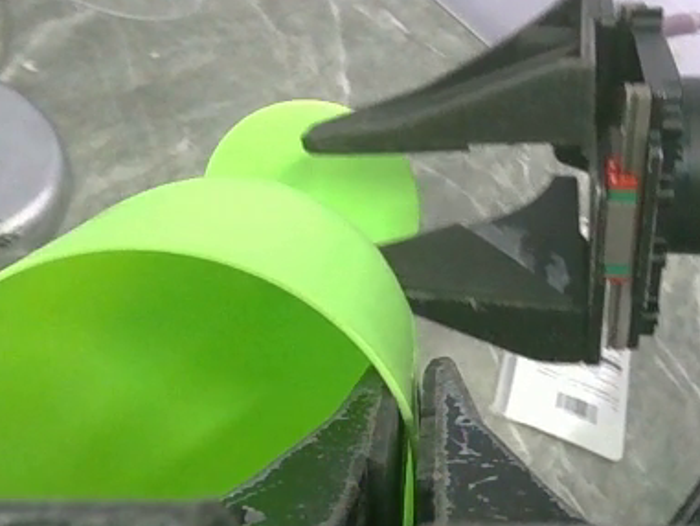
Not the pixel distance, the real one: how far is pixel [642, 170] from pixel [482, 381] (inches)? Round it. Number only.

10

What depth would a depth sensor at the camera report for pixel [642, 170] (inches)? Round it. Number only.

8

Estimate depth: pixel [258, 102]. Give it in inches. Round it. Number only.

21

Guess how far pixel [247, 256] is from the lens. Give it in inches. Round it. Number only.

5

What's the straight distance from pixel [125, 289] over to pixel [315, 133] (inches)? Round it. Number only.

3

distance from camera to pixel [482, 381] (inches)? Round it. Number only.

17

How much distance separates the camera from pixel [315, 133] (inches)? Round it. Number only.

9

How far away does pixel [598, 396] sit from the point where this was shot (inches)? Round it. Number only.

18

